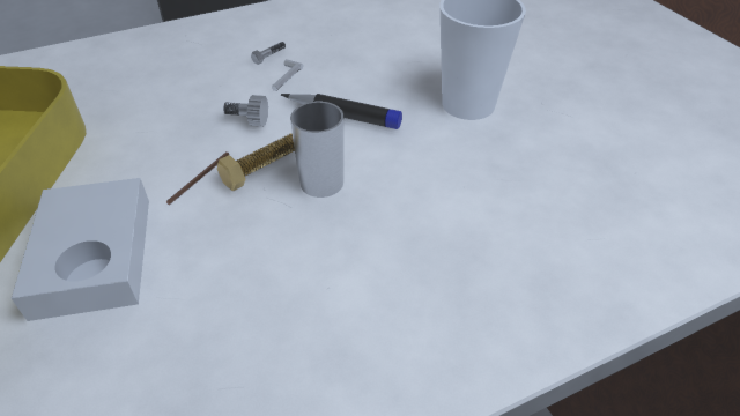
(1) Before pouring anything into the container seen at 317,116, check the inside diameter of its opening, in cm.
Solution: 3.7 cm.
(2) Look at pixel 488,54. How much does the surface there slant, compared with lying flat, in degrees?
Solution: 84°.
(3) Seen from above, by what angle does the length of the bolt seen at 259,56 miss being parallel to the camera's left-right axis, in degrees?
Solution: 47°.
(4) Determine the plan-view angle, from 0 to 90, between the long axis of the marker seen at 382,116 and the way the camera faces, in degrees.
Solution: 70°.
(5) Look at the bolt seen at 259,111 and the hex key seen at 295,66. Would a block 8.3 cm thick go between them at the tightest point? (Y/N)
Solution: N.
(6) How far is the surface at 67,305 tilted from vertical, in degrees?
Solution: 0°.
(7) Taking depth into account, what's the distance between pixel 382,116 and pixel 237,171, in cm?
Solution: 14.6 cm.
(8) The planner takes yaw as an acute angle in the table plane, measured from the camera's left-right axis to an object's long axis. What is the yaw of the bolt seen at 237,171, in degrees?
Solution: 41°.
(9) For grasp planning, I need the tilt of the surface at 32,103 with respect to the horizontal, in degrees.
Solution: 90°.
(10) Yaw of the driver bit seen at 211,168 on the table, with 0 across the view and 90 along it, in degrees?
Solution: 59°.
